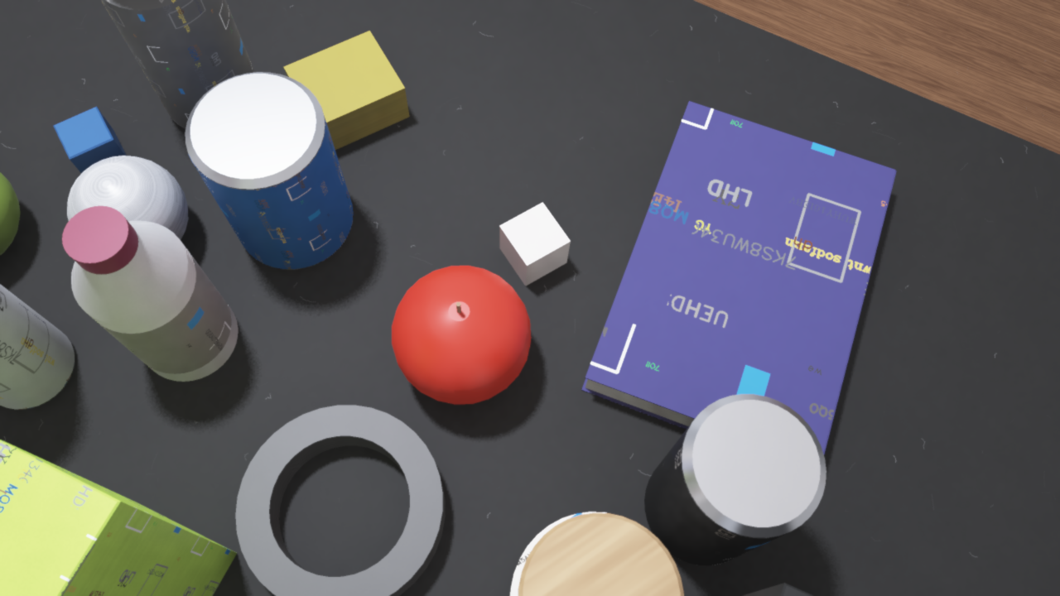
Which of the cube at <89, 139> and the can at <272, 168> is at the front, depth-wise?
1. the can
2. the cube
1
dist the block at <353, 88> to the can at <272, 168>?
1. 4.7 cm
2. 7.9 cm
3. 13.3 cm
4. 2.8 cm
3
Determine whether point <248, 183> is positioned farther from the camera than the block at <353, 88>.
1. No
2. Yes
1
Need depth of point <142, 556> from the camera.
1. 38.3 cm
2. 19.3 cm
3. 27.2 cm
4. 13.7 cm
1
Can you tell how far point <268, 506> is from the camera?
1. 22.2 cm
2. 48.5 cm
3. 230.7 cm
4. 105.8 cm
2
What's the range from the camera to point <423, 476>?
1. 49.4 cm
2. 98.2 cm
1
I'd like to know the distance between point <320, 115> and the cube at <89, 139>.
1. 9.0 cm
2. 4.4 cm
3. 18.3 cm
3
